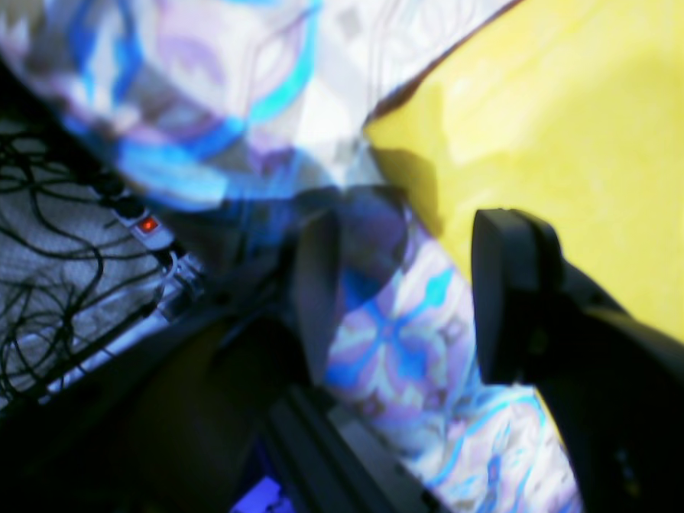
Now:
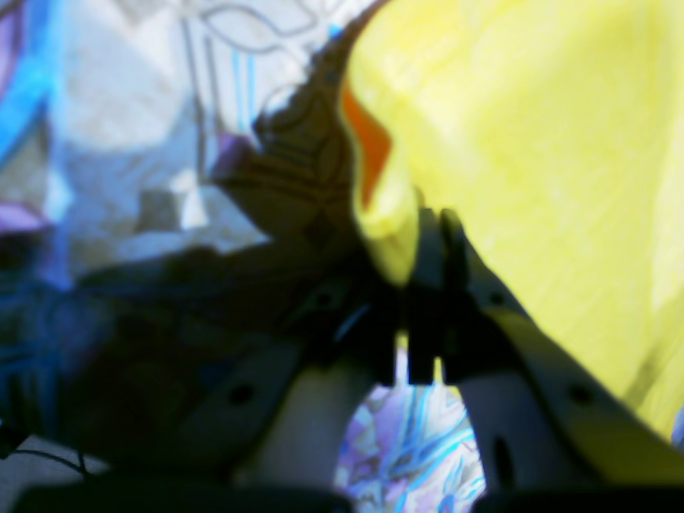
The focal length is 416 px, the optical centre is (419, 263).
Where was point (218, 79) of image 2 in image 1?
[382, 77]
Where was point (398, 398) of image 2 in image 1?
[466, 340]
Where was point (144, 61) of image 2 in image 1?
[347, 62]
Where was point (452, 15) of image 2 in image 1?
[522, 47]
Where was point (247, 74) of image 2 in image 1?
[397, 75]
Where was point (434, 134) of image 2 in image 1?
[505, 129]
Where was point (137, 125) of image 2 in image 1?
[337, 100]
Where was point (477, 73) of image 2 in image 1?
[537, 89]
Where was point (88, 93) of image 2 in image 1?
[317, 78]
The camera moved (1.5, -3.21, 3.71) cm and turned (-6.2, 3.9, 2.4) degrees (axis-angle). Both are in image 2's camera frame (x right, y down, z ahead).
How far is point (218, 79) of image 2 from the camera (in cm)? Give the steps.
In image 1: (382, 77)
Lens distortion: small
Corrected for the turn = (382, 77) rotated by (6.2, -3.9, -2.4) degrees = (341, 20)
Parallax in x = 341 - 218 = 123 px
Pixels from centre = 341 - 419 = -78 px
Depth = (focal length * move right - pixels from centre * move ahead) / parallax = (416 * 1.5 - (-78) * 3.71) / 123 = (624 - (-289.38)) / 123 = 913.38 / 123 = 7.4 cm
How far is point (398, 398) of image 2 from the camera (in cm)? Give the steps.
In image 1: (466, 340)
Lens distortion: small
Corrected for the turn = (466, 340) rotated by (6.2, -3.9, -2.4) degrees = (439, 292)
Parallax in y = 292 - 398 = -106 px
Pixels from centre = 292 - 263 = 29 px
Depth = (focal length * move down - pixels from centre * move ahead) / parallax = (416 * (-3.21) - 29 * 3.71) / (-106) = (-1335.36 - 107.59) / (-106) = -1442.95 / (-106) = 13.6 cm
